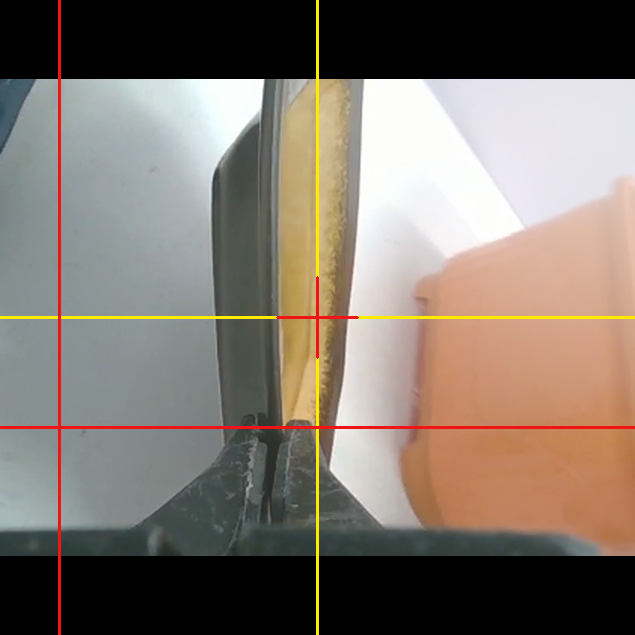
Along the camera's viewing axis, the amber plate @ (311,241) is 22.6 cm out.
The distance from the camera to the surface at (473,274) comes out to 45.4 cm.
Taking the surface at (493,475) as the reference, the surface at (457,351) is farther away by 6.2 cm.
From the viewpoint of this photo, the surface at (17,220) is 23.8 cm away.
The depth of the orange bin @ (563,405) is 34.9 cm.
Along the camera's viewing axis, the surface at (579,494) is 32.9 cm out.
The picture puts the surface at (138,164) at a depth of 29.4 cm.
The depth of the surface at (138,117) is 30.2 cm.
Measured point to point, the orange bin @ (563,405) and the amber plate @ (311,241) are 20.8 cm apart.
